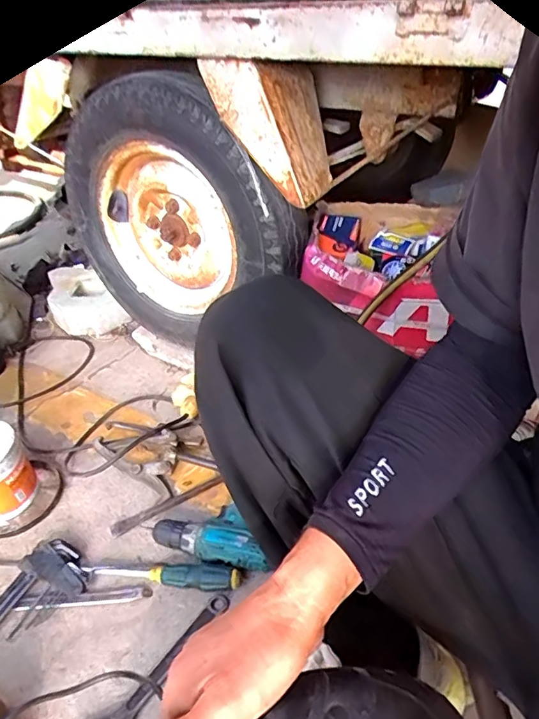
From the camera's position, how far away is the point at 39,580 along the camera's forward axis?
2.359 ft

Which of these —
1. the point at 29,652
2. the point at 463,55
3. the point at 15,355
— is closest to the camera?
the point at 463,55

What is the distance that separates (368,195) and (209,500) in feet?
3.396

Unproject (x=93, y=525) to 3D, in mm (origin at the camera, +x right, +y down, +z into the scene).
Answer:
(-282, 266, 813)

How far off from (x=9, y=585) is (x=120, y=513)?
0.179m

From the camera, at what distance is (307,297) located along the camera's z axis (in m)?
0.430

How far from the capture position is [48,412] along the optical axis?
1.006 meters

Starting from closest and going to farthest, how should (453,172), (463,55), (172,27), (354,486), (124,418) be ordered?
(354,486)
(463,55)
(172,27)
(124,418)
(453,172)

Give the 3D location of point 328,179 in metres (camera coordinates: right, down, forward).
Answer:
(0.097, -0.294, 0.831)

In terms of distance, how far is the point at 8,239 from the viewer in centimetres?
164.9

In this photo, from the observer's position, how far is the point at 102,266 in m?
1.077

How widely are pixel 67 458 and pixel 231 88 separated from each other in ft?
2.146

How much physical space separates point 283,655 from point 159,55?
83.9 centimetres

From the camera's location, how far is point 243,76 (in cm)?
71.8

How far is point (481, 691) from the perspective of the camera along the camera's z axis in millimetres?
476

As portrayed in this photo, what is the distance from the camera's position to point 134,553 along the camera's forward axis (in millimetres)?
765

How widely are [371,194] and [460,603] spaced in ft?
4.287

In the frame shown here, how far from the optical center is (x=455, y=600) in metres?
0.374

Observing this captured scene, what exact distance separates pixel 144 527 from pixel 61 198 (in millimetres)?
1568

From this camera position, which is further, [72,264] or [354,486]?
[72,264]

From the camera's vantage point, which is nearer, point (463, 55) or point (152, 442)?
point (463, 55)

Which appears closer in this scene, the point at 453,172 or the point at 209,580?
the point at 209,580

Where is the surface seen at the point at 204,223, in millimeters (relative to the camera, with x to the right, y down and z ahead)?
(-119, -249, 931)
